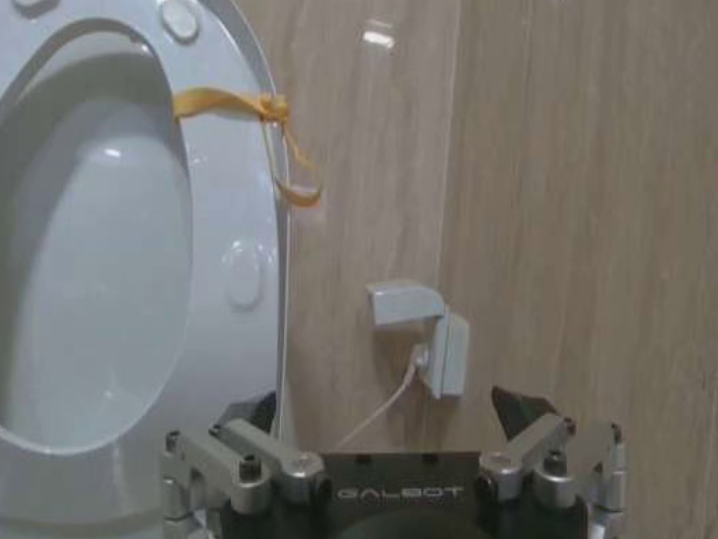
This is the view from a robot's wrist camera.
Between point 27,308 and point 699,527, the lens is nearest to point 699,527.
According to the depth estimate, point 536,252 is 58.6 cm from the camera.
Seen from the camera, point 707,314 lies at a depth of 34.5 cm.
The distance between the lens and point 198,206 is 41.9 cm.
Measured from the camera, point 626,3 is 46.4 cm away.
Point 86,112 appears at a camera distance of 47.4 cm.
